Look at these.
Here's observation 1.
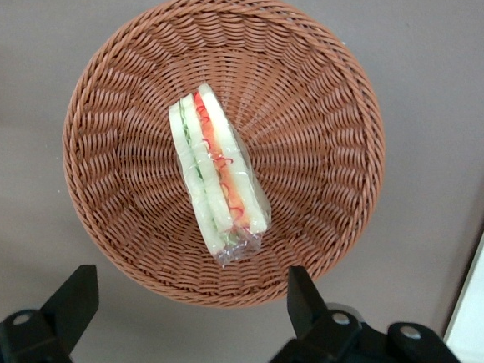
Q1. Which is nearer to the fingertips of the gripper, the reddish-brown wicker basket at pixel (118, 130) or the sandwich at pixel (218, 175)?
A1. Of the reddish-brown wicker basket at pixel (118, 130) and the sandwich at pixel (218, 175), the one with less distance to the fingertips is the sandwich.

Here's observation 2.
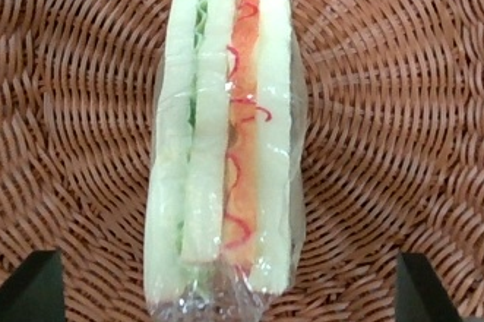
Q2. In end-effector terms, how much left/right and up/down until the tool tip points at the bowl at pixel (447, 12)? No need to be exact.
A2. To aim the arm at the bowl at pixel (447, 12), jog it 10 centimeters right and 7 centimeters up.

